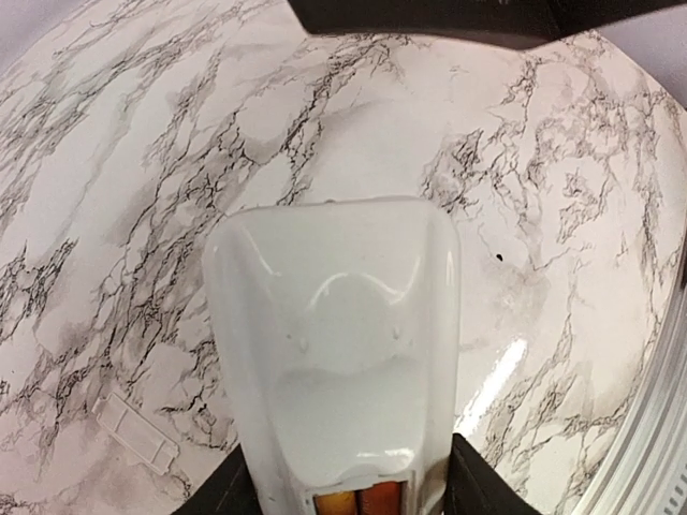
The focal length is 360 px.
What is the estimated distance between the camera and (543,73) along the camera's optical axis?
0.911 feet

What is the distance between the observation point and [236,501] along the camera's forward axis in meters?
0.066

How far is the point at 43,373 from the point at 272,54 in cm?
29.9

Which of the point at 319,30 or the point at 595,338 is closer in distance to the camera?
the point at 319,30

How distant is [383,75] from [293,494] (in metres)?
0.279

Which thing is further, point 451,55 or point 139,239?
point 451,55

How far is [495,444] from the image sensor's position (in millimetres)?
186

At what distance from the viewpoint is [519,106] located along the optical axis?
0.260m

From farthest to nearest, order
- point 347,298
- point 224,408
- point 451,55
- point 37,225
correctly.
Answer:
point 451,55 → point 37,225 → point 224,408 → point 347,298

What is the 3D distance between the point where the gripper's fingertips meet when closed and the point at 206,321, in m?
0.136

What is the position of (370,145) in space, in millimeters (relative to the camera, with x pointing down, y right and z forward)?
(-81, 14, 237)

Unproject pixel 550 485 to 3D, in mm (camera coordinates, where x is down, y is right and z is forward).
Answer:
(141, 128, 178)

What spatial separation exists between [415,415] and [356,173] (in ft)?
0.617

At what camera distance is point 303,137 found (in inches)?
9.30

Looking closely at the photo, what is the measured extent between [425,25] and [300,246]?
0.225 feet

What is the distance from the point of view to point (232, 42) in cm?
26.4

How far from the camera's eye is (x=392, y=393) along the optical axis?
0.207 feet

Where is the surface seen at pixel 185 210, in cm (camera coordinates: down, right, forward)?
(-3.5, -10.7, 21.6)

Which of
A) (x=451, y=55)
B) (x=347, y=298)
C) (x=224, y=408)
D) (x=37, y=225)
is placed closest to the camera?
(x=347, y=298)

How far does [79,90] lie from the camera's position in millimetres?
246

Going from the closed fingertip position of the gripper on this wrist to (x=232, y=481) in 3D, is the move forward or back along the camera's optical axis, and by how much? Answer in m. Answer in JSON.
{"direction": "back", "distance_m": 0.026}

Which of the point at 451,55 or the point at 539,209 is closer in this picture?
the point at 539,209

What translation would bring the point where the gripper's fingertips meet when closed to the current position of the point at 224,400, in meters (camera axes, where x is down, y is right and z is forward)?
(0.023, -0.071, 0.092)

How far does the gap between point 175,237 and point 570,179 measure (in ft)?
0.946

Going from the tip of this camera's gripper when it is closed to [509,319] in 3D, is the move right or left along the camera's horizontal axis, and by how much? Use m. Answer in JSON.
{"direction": "right", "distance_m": 0.097}

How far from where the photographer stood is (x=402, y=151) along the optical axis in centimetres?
23.7

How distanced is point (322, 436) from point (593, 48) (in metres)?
0.473
